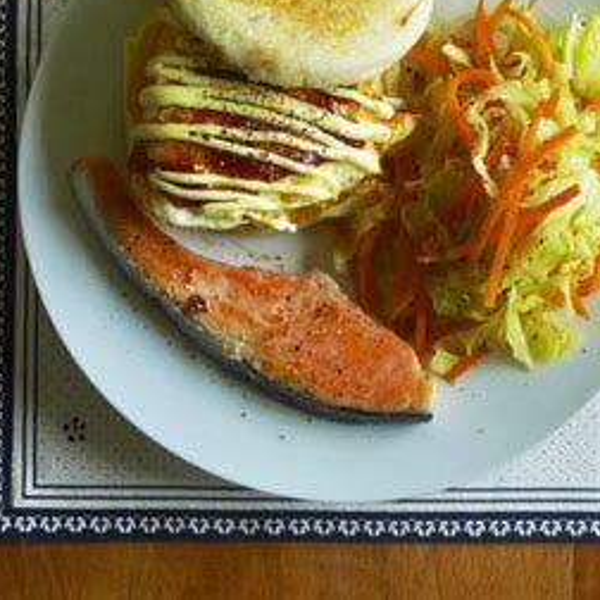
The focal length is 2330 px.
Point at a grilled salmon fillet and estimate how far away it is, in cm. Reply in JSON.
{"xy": [263, 315], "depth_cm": 82.4}
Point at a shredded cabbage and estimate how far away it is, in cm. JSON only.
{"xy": [498, 189], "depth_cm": 80.0}
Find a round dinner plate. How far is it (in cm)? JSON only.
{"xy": [229, 405], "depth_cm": 82.8}
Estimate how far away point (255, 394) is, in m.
0.829
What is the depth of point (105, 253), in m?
0.827
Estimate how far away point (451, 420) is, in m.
0.823
